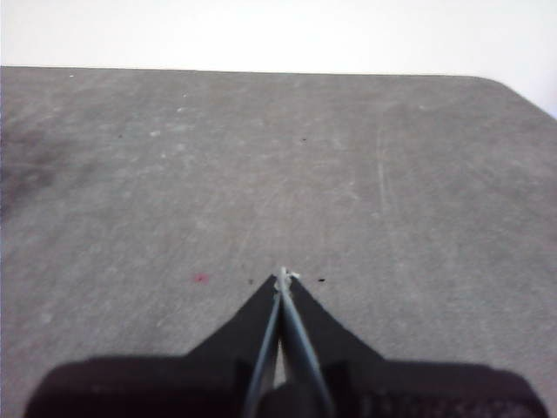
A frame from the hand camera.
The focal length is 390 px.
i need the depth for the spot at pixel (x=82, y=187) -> Measured from the camera, the spot at pixel (x=82, y=187) is 38.6 cm away.
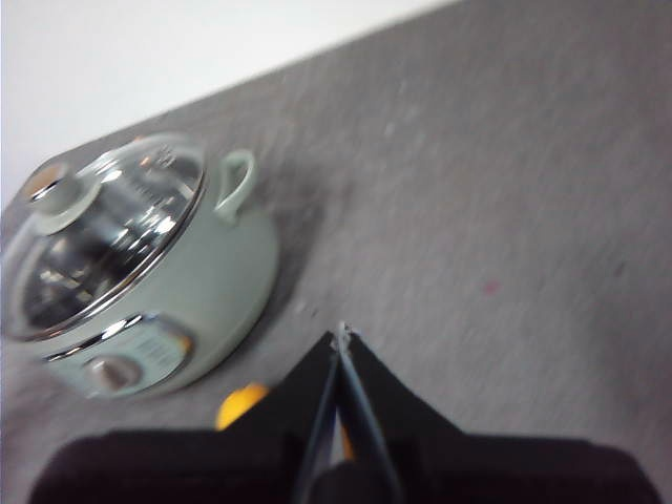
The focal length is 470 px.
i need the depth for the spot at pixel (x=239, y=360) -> Measured from the camera, the spot at pixel (x=239, y=360) is 44.3 cm away.
